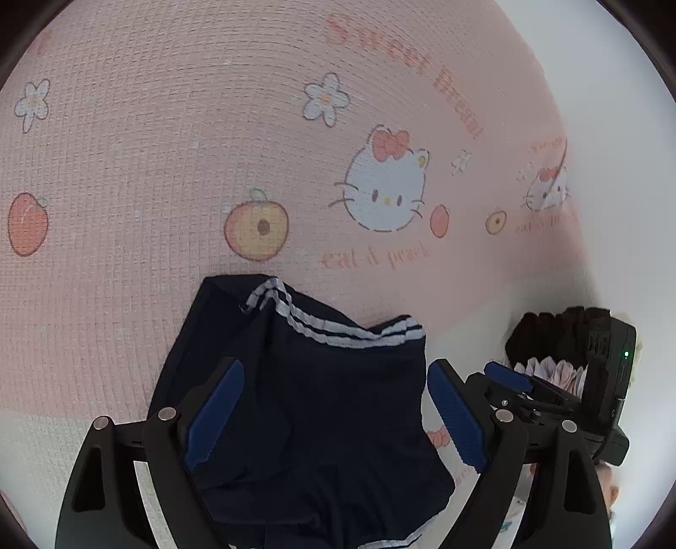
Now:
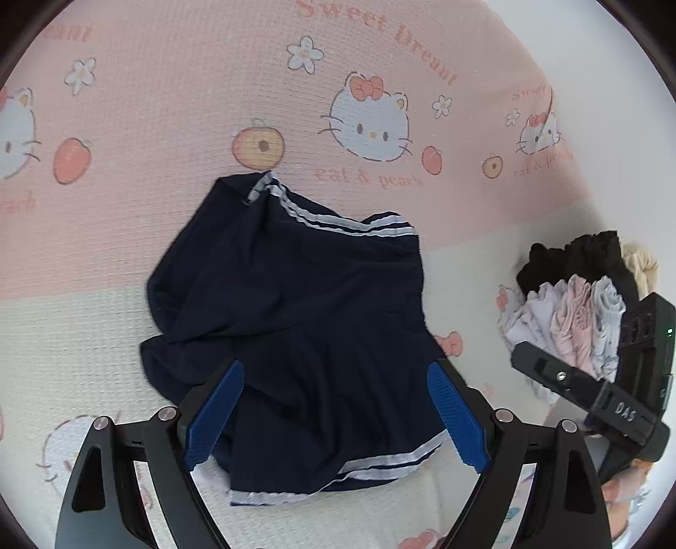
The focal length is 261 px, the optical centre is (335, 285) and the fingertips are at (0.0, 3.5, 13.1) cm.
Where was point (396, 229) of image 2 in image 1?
[405, 335]
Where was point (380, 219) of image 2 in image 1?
[392, 326]
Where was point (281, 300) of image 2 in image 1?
[292, 435]
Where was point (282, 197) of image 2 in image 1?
[288, 313]
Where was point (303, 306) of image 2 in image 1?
[314, 437]
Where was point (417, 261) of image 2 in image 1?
[421, 366]
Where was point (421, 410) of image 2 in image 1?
[412, 505]
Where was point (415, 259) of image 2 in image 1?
[420, 364]
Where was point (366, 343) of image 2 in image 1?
[371, 462]
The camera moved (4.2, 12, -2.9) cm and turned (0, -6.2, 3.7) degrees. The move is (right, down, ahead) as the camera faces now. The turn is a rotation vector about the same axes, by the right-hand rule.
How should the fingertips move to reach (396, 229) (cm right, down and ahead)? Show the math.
Same point in image 1: (405, 335)
Lens distortion: small
Without the rotation = (405, 335) rotated by (0, 6.2, -3.7) degrees = (440, 331)
Shift in y = 331 − 229 = 102 px
Pixels from centre = 331 − 285 = 46 px
Depth = (focal length × move down − pixels from centre × move ahead) ÷ shift = (261 × 12 − 46 × (-2.9)) ÷ 102 = (3132 − (-133.4)) ÷ 102 = 3265.4 ÷ 102 = 32.0 cm
Right of the camera ≈ 7.7 cm
Down from the camera ≈ -7.1 cm
From the fingertips = (right, down, depth) − fingertips = (7.7, -7.1, 32.0) − (0.0, 3.5, 13.1) = (7.7, -10.6, 18.9) cm
Between the fingers? no
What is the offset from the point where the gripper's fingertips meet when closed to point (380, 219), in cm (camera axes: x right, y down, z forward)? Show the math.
Same point in image 1: (392, 326)
Lens distortion: small
Without the rotation = (392, 326) rotated by (0, 6.2, -3.7) degrees = (425, 322)
Shift in y = 322 − 219 = 103 px
Pixels from centre = 322 − 285 = 37 px
Depth = (focal length × move down − pixels from centre × move ahead) ÷ shift = (261 × 12 − 37 × (-2.9)) ÷ 103 = (3132 − (-107.3)) ÷ 103 = 3239.3 ÷ 103 = 31.4 cm
Right of the camera ≈ 5.7 cm
Down from the camera ≈ -8.3 cm
From the fingertips = (right, down, depth) − fingertips = (5.7, -8.3, 31.4) − (0.0, 3.5, 13.1) = (5.7, -11.8, 18.3) cm
Between the fingers? no
